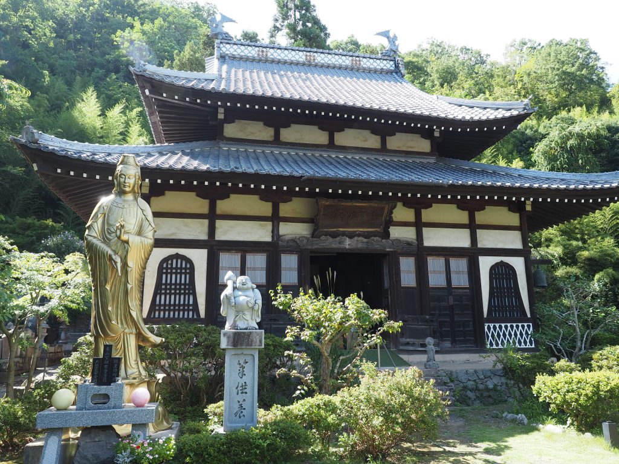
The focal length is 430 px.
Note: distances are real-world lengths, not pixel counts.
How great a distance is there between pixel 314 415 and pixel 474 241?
751 centimetres

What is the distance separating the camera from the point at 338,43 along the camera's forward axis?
45969 mm

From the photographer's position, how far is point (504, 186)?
33.6 ft

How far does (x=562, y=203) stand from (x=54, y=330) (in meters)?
19.4

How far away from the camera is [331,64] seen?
17.3 m

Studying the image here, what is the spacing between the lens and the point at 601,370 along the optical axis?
8367 mm

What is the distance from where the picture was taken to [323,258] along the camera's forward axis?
17156 millimetres

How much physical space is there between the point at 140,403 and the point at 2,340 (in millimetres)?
10092

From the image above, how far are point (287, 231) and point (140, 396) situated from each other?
6.07 meters

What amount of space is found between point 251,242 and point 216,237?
828 millimetres

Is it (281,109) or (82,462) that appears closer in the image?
(82,462)

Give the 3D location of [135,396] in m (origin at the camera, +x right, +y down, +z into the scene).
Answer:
(-2.12, 2.01, 5.24)

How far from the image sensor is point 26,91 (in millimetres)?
17500

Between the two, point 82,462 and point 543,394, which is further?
point 543,394

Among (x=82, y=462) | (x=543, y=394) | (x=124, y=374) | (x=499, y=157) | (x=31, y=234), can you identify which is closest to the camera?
(x=82, y=462)

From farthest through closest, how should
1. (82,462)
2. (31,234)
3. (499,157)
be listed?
(499,157)
(31,234)
(82,462)

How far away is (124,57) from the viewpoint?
41938 millimetres

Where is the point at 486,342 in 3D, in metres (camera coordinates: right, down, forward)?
(4.51, 2.83, 10.98)

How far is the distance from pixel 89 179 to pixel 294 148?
547cm

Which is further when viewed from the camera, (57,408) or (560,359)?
(560,359)

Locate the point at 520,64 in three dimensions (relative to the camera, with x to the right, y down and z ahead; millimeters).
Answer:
(23024, -18215, 46906)

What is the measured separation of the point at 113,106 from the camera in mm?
34281

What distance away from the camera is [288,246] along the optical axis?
1061cm
